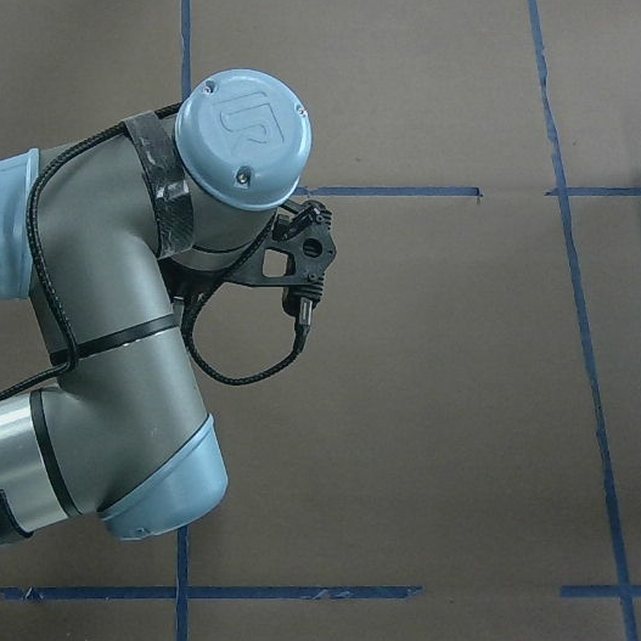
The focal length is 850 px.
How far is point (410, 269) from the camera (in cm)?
86.8
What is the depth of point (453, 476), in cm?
79.5
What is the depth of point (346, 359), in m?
0.83
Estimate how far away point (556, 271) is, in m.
0.86
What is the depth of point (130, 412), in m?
0.45
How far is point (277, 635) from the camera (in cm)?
74.6
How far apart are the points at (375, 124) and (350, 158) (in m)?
0.05
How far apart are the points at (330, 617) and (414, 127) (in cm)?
51.5
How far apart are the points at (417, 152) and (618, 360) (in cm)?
29.3
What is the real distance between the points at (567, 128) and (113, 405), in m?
0.70
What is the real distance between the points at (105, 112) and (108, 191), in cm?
50.0
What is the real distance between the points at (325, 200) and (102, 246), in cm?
48.3
